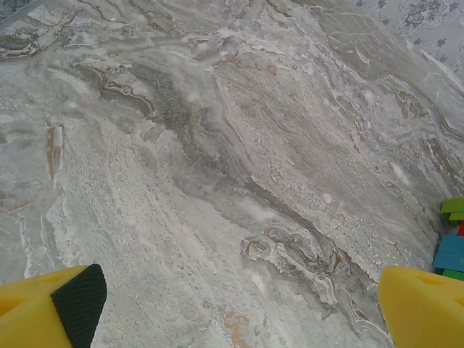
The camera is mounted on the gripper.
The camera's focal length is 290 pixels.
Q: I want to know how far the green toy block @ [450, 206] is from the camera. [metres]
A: 0.333 metres
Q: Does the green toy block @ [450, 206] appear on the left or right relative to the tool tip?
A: right
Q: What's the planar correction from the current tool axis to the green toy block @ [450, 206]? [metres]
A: right by 0.251 metres, down by 0.106 metres
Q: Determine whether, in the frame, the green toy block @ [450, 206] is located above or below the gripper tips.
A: above
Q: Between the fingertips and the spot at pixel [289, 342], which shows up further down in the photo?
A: the spot at pixel [289, 342]
